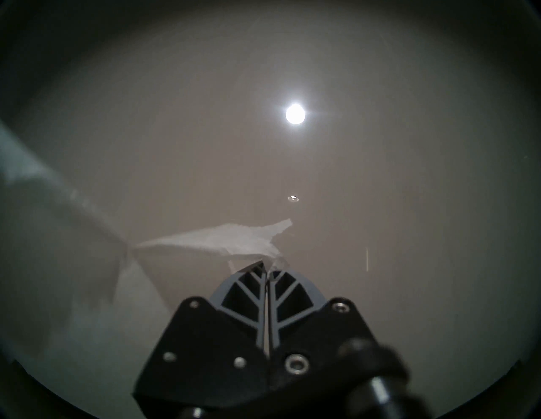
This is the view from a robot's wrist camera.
Q: please estimate depth for pixel column 409, row 247
Use a full sentence.
A: The range from the camera to pixel column 409, row 247 is 16.2cm.
Q: In terms of distance from the camera, does pixel column 177, row 238 exceed pixel column 225, row 120?
A: no
Q: At what distance from the camera does pixel column 172, row 18 appear? Use a full sentence.
A: The image puts pixel column 172, row 18 at a depth of 55.6cm.
Q: is pixel column 327, row 71 nearer to camera compared to pixel column 85, row 96
A: yes
Q: Depth to pixel column 86, row 155, please. Use a full sentence.
A: The range from the camera to pixel column 86, row 155 is 26.2cm.
